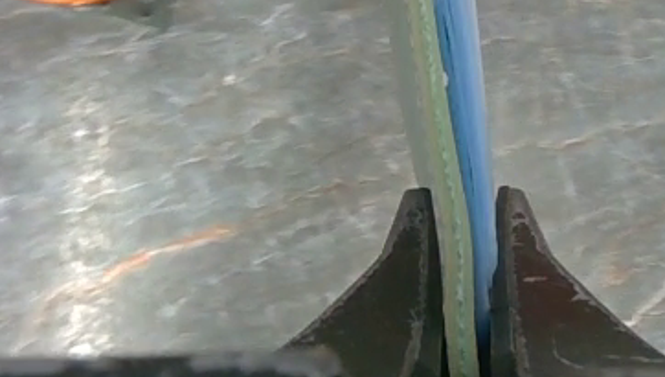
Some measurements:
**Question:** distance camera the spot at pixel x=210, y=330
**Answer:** 362 millimetres

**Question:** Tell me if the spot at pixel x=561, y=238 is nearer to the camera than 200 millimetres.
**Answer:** no

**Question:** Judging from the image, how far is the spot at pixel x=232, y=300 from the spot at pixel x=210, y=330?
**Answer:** 15 millimetres

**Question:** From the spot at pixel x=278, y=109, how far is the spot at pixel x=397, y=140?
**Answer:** 55 millimetres

